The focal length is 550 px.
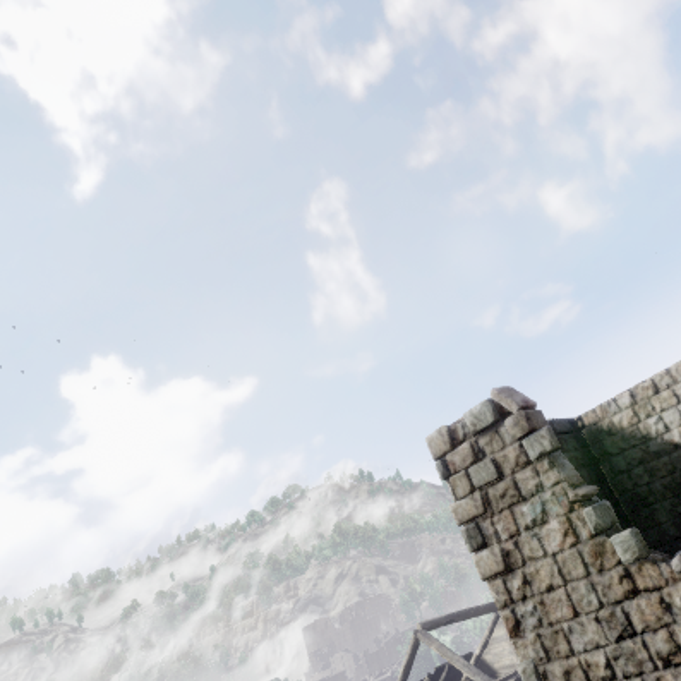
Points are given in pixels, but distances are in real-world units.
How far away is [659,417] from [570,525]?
5.75 meters

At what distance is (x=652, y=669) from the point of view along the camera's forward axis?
7.06 meters

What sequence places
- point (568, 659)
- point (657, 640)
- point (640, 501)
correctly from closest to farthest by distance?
1. point (657, 640)
2. point (568, 659)
3. point (640, 501)

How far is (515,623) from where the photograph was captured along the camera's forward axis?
8501 mm

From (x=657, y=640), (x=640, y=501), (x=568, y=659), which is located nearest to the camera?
(x=657, y=640)

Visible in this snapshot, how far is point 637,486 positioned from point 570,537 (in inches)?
222

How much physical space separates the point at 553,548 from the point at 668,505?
5.58m

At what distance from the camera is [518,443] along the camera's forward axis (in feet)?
28.4

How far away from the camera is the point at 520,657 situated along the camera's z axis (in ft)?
27.6

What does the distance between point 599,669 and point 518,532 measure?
1.96 meters

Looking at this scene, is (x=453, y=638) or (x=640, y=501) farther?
(x=453, y=638)

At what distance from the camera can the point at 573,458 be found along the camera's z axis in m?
12.3

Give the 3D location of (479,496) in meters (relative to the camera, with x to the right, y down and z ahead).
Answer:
(2.36, 2.54, 9.06)

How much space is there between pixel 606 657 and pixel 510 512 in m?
2.20

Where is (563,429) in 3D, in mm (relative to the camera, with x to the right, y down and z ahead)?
(5373, 2106, 12683)

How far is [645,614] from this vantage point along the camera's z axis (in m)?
7.15

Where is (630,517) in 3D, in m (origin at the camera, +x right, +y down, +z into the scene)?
(6.80, 4.08, 12.39)

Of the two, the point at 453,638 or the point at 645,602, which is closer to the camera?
the point at 645,602

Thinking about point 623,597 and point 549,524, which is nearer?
point 623,597

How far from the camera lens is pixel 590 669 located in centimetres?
764

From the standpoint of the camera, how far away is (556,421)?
500 inches

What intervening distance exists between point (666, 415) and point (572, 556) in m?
5.88

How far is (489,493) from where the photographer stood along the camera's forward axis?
8968mm
